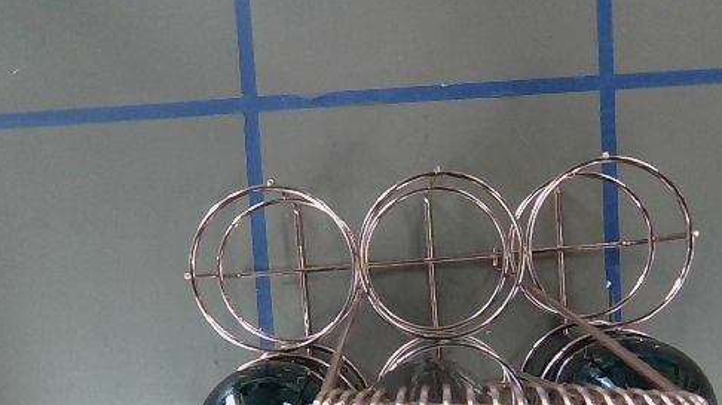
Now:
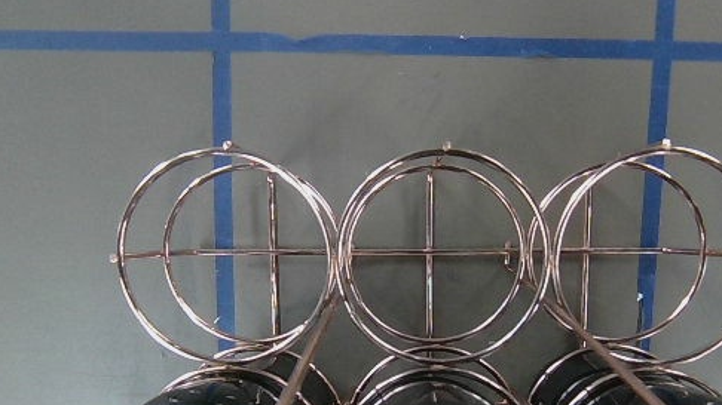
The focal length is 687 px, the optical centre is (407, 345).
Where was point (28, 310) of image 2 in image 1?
[103, 335]
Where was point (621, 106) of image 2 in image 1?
[578, 129]
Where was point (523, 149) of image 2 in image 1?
[501, 170]
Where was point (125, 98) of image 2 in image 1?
[175, 156]
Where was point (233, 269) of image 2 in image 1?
[271, 287]
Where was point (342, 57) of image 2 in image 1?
[348, 109]
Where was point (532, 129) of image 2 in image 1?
[507, 154]
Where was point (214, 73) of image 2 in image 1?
[246, 130]
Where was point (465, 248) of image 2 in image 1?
[460, 255]
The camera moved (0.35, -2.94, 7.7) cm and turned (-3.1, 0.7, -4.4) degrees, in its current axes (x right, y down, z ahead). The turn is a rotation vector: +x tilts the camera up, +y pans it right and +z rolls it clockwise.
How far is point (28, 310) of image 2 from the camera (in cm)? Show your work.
Match in image 1: (103, 335)
Lens distortion: small
Without the rotation = (103, 335) rotated by (3.1, -0.7, 4.4) degrees = (95, 274)
Disparity in x = 95 - 28 = 67 px
Pixels from centre = 95 - 407 = -312 px
Depth = (focal length * move right - pixels from centre * move ahead) / disparity = (687 * 0.35 - (-312) * 7.7) / 67 = (240.45 - (-2402.4)) / 67 = 2642.85 / 67 = 39.4 cm
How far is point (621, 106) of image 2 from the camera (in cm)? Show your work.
Match in image 1: (578, 129)
Lens distortion: small
Without the rotation = (578, 129) rotated by (3.1, -0.7, 4.4) degrees = (590, 102)
Disparity in x = 590 - 621 = -31 px
Pixels from centre = 590 - 407 = 183 px
Depth = (focal length * move right - pixels from centre * move ahead) / disparity = (687 * 0.35 - 183 * 7.7) / (-31) = (240.45 - 1409.1) / (-31) = -1168.65 / (-31) = 37.7 cm
